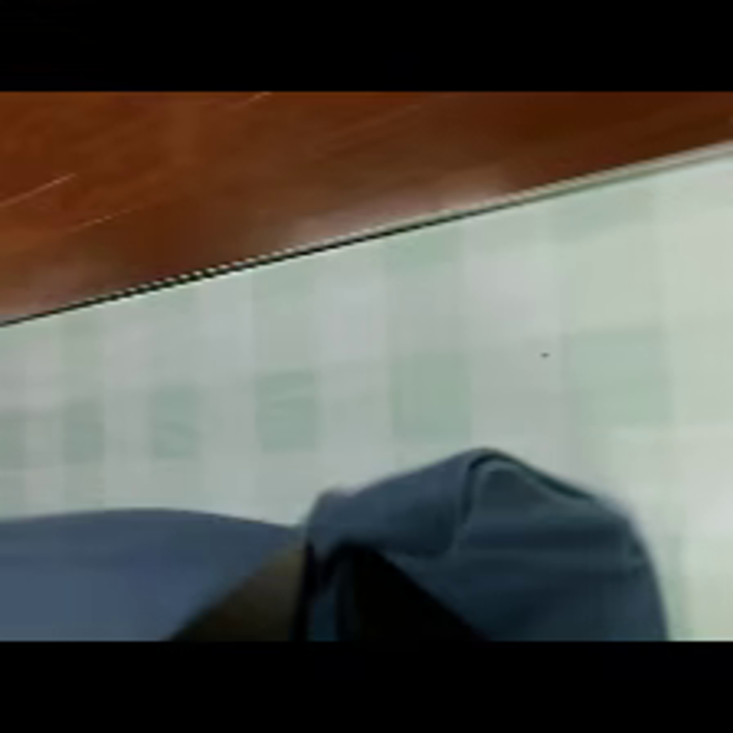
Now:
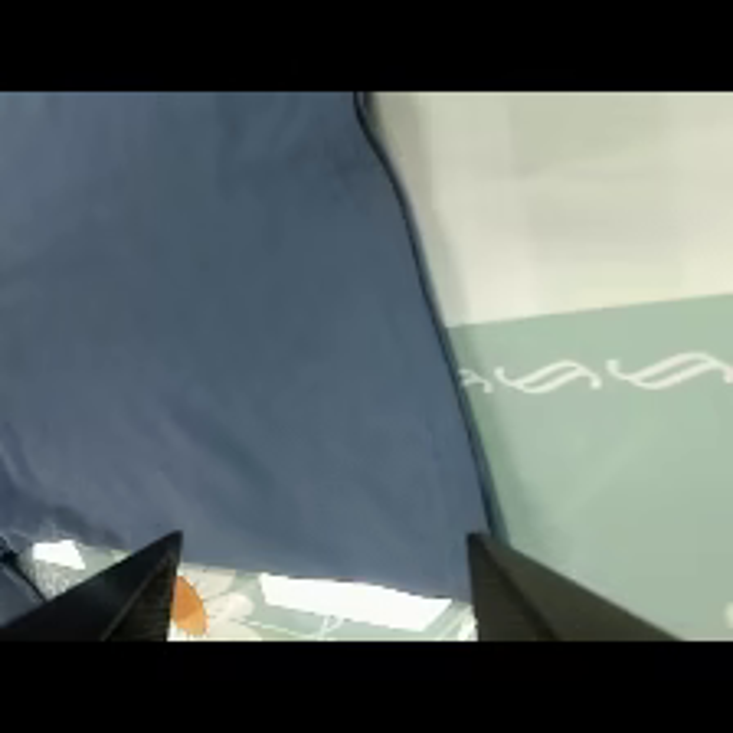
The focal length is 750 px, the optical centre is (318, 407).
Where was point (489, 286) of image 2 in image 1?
out of view
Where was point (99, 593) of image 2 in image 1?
on the gripper
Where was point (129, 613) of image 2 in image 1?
on the gripper
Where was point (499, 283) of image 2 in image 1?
out of view
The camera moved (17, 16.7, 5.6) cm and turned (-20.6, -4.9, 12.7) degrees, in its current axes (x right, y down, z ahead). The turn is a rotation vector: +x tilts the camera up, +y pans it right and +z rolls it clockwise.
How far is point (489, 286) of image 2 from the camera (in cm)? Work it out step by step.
Match in image 1: out of view, so can't triangulate
Depth ≈ 23.7 cm
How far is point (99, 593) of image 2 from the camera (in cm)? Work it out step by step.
Match in image 1: it moves with the camera, so can't triangulate
Depth ≈ 15.1 cm
